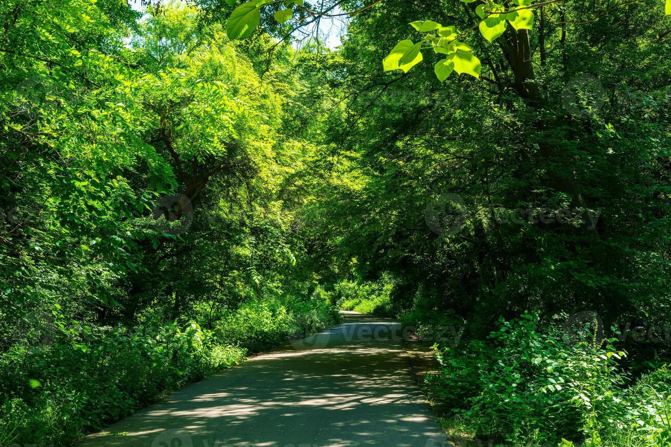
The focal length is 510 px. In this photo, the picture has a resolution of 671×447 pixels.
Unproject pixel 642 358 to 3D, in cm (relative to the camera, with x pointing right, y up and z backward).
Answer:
(496, -219, -815)

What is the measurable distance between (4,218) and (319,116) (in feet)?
29.9

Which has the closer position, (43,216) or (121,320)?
(43,216)

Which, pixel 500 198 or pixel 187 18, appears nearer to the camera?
pixel 500 198

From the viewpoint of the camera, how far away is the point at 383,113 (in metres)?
13.2

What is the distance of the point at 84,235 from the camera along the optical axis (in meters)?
5.93

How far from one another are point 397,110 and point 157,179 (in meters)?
6.50

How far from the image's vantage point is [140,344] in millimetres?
9337

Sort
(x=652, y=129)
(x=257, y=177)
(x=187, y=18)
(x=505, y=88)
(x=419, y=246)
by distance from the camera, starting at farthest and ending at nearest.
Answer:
(x=187, y=18), (x=257, y=177), (x=419, y=246), (x=505, y=88), (x=652, y=129)

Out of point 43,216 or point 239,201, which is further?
point 239,201

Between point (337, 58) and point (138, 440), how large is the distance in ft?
30.8

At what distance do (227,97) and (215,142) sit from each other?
88cm

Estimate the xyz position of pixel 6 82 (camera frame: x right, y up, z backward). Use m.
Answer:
(-3.66, 1.57, -5.77)

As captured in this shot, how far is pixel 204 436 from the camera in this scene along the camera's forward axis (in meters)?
6.54

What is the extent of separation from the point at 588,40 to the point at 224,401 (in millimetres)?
10603

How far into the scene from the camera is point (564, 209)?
8.39 meters

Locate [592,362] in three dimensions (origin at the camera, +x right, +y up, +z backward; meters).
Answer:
(2.90, -1.57, -5.69)

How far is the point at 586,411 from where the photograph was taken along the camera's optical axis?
5302 millimetres

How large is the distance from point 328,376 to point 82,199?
7737mm

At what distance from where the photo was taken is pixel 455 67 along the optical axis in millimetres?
2189

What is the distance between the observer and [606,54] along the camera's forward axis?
1101 centimetres

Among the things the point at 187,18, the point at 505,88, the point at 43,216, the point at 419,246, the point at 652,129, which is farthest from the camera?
the point at 187,18

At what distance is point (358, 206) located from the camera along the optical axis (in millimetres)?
12874
